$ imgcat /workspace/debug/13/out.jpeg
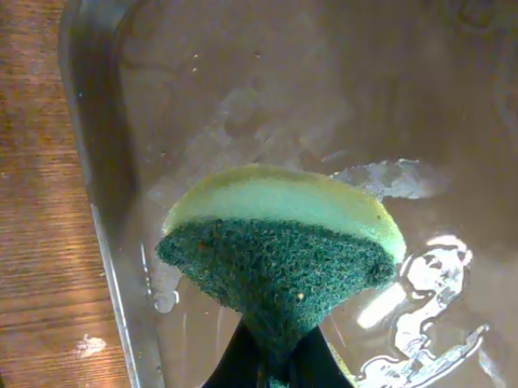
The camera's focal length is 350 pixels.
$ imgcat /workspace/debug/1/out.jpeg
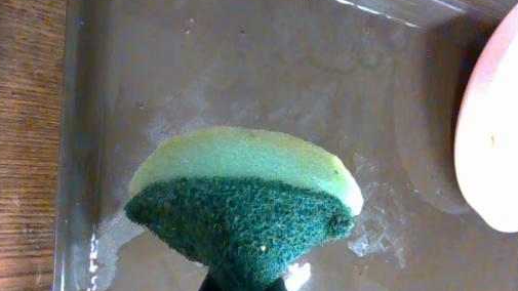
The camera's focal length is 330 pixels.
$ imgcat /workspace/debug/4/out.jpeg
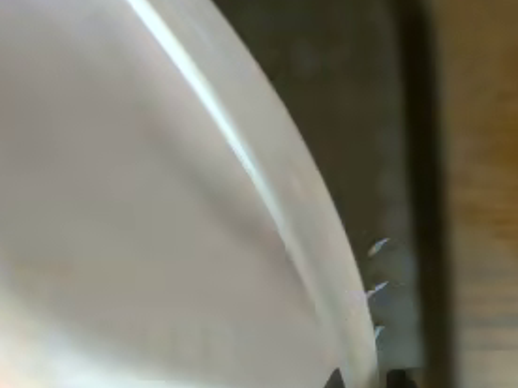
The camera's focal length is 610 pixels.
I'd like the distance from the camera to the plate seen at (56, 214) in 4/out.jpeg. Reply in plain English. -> Measured from the camera, the plate seen at (56, 214) in 4/out.jpeg is 12.8 centimetres away.
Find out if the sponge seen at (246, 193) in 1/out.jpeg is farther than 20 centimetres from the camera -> Nope
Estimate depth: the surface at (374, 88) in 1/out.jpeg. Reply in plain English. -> The surface at (374, 88) in 1/out.jpeg is at a depth of 19.9 centimetres.
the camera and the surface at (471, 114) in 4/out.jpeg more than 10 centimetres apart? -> Yep
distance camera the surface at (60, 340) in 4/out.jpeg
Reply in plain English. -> The surface at (60, 340) in 4/out.jpeg has a depth from the camera of 14.1 centimetres.
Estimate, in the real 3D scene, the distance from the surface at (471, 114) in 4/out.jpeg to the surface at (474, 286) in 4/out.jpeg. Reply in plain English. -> distance from the surface at (471, 114) in 4/out.jpeg to the surface at (474, 286) in 4/out.jpeg is roughly 7.2 centimetres
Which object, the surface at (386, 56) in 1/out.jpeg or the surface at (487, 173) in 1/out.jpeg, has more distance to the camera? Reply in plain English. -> Given the surface at (386, 56) in 1/out.jpeg and the surface at (487, 173) in 1/out.jpeg, the farther one from the lens is the surface at (487, 173) in 1/out.jpeg.
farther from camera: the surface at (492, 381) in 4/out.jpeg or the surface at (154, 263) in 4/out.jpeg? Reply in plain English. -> Ranking the surface at (492, 381) in 4/out.jpeg and the surface at (154, 263) in 4/out.jpeg by depth, the farther comes out as the surface at (492, 381) in 4/out.jpeg.
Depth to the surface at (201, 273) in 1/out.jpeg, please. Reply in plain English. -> Relative to the camera, the surface at (201, 273) in 1/out.jpeg sits at a depth of 16.4 centimetres.
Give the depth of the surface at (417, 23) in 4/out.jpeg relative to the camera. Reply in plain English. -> The surface at (417, 23) in 4/out.jpeg lies at roughly 25.0 centimetres from the camera.
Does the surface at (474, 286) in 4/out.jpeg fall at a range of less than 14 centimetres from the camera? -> Nope
